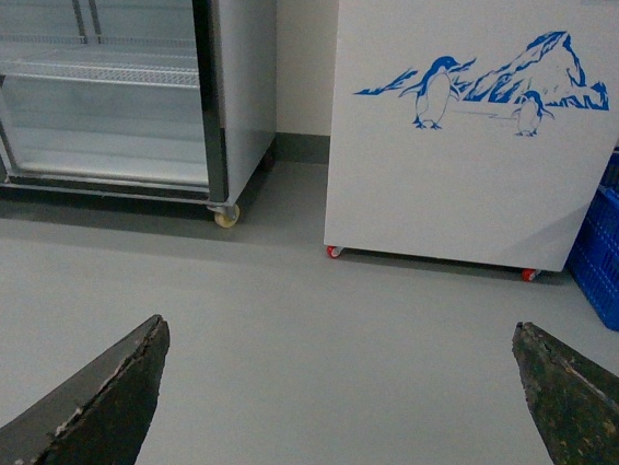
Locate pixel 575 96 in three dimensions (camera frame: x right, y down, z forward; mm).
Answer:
(456, -232, 756)

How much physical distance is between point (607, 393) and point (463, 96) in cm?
78.9

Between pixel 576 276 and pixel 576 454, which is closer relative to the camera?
pixel 576 454

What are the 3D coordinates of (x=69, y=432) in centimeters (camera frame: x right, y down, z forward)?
(-3.6, 3.0, 6.3)

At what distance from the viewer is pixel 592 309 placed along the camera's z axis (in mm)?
877

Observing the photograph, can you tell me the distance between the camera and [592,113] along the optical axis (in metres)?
0.763

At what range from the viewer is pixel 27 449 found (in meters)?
0.059

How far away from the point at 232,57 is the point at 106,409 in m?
0.877

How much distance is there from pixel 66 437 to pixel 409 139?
837 millimetres

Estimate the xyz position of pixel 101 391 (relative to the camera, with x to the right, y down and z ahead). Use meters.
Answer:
(-0.035, 0.027, 0.071)

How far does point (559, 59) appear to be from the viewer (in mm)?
734

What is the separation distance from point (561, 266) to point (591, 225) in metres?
0.111

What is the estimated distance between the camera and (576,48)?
0.721m

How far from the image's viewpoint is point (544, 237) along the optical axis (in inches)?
35.20

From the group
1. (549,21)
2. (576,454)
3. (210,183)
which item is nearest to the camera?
(576,454)

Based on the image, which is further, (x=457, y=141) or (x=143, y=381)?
(x=457, y=141)

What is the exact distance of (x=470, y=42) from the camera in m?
0.741

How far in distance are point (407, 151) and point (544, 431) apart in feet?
2.631

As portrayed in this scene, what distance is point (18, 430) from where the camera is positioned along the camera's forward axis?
0.206 ft

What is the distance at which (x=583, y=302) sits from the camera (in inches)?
35.21

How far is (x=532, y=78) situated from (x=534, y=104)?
45 millimetres

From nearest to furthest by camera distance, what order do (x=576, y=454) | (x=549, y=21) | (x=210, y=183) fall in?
(x=576, y=454)
(x=549, y=21)
(x=210, y=183)

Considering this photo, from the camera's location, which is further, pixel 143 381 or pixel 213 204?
pixel 213 204
